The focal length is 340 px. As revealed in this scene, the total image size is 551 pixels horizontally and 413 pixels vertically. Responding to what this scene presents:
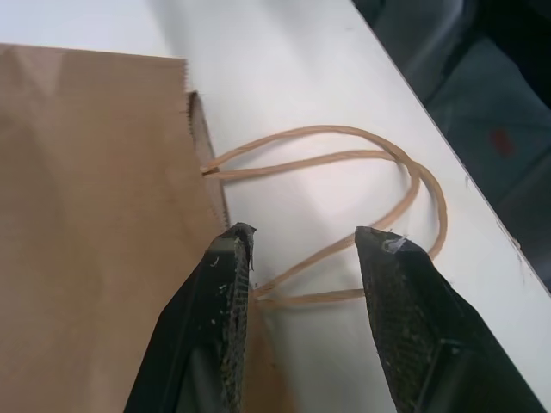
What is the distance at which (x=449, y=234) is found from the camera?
15.2 cm

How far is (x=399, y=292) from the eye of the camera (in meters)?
0.072

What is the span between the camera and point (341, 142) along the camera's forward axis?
17.9cm

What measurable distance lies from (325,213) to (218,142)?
74 mm

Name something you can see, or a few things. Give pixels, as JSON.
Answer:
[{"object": "handle cords", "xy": [344, 156]}]

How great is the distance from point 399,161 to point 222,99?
0.107m

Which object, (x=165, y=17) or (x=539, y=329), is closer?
(x=539, y=329)

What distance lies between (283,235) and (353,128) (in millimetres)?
67

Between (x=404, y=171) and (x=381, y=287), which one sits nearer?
(x=381, y=287)

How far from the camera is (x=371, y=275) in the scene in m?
0.089

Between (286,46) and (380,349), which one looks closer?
(380,349)

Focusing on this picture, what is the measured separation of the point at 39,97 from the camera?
0.139 m

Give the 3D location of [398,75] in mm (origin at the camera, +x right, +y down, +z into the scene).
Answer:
(66, -72, 184)

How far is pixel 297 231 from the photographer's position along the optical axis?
0.167 meters

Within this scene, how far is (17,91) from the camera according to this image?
0.450 feet

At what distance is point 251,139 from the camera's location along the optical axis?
19.0 centimetres

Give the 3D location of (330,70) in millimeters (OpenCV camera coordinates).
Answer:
(30, -79, 194)

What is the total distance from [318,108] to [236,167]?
5.6 cm
